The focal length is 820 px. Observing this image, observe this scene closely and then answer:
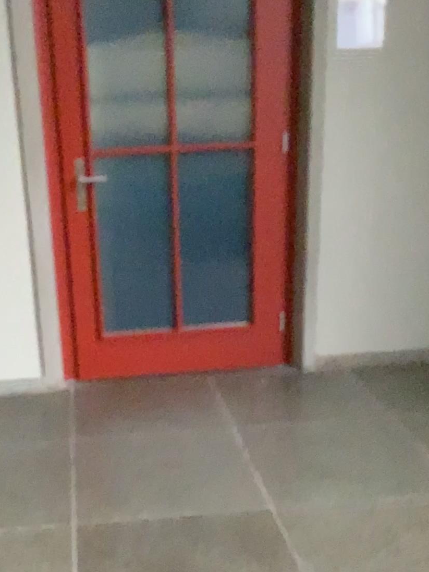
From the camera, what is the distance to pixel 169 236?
155 inches

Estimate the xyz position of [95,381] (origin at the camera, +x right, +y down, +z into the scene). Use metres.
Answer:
(-0.59, 0.48, 4.02)

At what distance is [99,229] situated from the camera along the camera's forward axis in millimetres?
3886

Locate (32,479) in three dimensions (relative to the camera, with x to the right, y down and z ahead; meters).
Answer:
(-0.69, 0.74, 3.03)

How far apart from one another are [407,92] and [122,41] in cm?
133

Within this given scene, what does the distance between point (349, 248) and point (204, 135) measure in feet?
2.93

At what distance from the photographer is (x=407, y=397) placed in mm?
3814

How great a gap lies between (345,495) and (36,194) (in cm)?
191

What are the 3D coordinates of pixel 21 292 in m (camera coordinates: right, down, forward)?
(-0.91, 0.03, 3.80)

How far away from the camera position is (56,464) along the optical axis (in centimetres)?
316

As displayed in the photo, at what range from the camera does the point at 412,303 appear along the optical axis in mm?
4178

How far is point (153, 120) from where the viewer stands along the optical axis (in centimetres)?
381

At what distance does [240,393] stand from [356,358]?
699 millimetres

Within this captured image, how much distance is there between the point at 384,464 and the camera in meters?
3.13

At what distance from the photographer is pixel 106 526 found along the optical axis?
8.86 ft

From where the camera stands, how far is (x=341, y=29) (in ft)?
12.5
